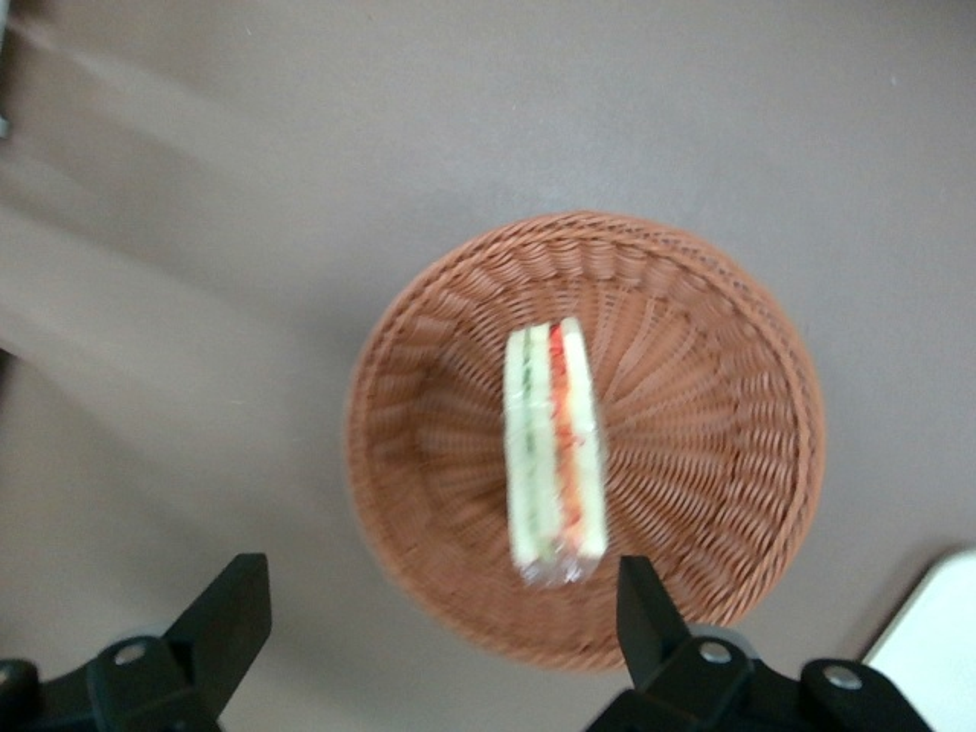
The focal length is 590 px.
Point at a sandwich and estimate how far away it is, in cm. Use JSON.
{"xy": [551, 452], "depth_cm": 31.8}
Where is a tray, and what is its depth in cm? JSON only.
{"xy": [938, 648], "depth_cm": 41.6}
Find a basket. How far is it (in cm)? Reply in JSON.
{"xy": [715, 458], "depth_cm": 39.4}
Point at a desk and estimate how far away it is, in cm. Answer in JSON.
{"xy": [275, 183], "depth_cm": 40.2}
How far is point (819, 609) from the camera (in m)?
0.421
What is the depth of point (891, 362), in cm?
38.8
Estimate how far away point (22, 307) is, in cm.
43.3
